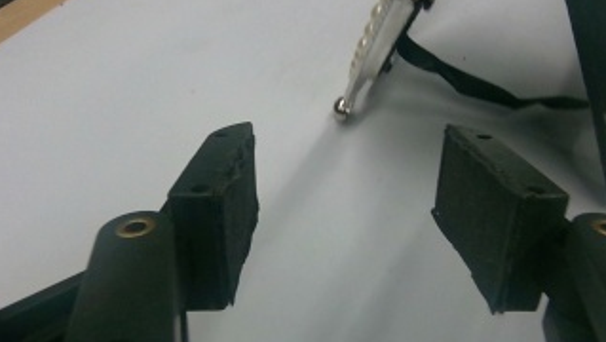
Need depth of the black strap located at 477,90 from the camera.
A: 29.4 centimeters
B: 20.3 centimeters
B
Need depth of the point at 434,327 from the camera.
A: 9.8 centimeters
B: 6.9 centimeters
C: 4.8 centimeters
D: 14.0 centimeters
D
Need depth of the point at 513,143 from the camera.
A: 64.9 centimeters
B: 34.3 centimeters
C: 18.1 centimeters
C
